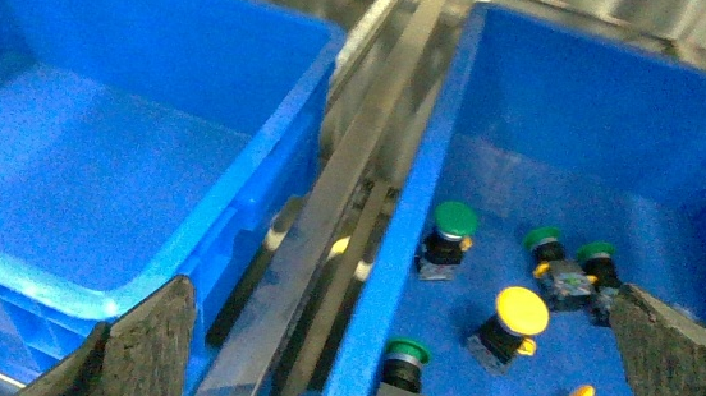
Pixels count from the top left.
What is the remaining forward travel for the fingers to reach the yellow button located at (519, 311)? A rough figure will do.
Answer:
21 cm
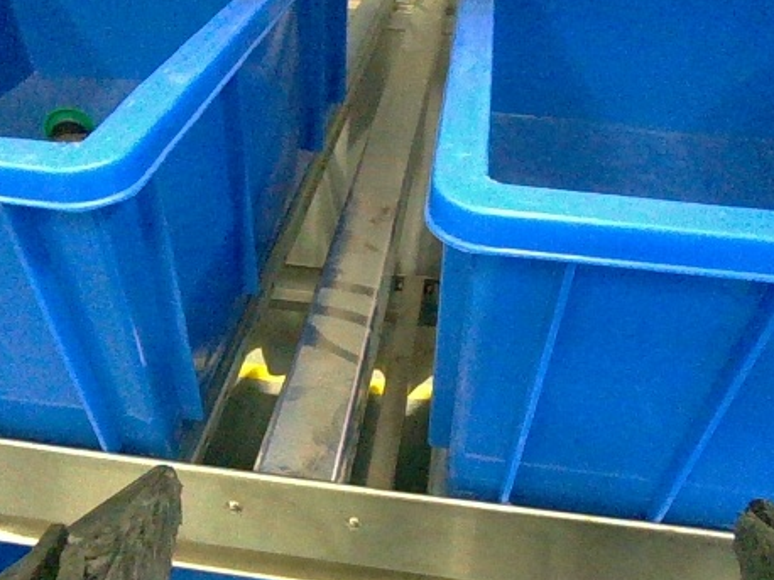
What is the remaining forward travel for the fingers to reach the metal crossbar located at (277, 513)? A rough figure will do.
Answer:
14 cm
